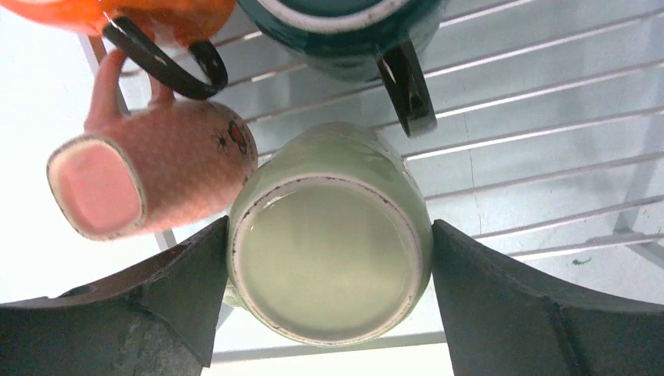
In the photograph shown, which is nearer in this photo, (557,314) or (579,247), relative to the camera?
(557,314)

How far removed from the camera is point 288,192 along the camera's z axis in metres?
0.115

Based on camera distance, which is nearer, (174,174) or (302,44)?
(302,44)

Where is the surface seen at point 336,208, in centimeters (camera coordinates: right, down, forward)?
(0.0, 0.7, 11.5)

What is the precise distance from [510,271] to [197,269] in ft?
0.299

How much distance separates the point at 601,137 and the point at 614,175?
28 millimetres

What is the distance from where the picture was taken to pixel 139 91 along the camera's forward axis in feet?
0.861

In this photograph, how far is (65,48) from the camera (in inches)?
10.38

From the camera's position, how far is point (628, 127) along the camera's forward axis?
215 mm

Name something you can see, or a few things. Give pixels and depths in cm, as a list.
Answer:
- green mug (329, 262): 11.9 cm
- pink mug (156, 176): 13.7 cm

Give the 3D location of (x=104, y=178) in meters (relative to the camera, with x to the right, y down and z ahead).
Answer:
(-0.092, -0.004, 0.133)

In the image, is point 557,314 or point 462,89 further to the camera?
point 462,89

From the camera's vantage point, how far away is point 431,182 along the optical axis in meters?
0.245

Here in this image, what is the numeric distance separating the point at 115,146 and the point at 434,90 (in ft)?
0.617

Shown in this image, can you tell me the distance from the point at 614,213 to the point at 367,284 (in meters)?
0.213

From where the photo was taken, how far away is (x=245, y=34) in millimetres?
237

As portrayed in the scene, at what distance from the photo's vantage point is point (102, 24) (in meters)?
0.131

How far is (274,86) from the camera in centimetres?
24.5
